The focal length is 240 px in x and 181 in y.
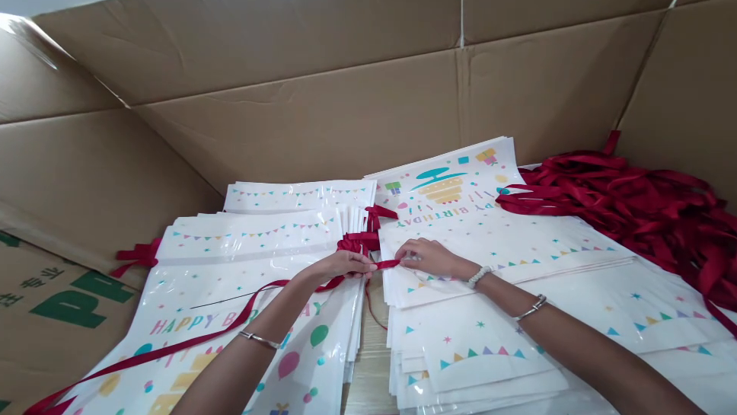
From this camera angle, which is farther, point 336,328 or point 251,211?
point 251,211

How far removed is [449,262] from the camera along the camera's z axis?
0.367 meters

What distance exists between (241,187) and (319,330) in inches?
20.87

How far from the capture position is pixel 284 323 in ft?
1.146

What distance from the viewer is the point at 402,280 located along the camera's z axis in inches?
16.09

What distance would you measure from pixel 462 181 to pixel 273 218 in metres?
0.503

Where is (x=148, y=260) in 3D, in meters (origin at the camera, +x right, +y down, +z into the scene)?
(-0.442, 0.146, 0.558)

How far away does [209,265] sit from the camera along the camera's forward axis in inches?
22.58

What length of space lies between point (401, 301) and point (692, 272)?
45.7 cm

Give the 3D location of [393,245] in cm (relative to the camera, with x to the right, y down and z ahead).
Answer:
(5.6, 10.9, 50.7)

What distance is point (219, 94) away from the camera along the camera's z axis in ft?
1.814

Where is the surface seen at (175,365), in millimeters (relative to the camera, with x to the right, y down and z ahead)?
(-301, 334, 421)

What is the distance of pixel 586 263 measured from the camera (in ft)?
1.112

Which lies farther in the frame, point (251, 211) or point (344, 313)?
point (251, 211)

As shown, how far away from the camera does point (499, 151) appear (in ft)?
1.882

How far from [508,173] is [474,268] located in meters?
0.416

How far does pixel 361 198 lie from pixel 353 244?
0.162 meters

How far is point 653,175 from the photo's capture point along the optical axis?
0.390 metres

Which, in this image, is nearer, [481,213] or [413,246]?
[413,246]

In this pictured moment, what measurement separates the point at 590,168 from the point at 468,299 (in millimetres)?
503

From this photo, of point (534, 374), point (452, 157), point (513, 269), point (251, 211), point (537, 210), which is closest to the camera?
point (534, 374)

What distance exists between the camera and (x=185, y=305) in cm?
53.0

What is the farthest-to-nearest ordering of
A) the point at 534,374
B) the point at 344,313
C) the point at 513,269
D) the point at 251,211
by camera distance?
the point at 251,211
the point at 344,313
the point at 513,269
the point at 534,374
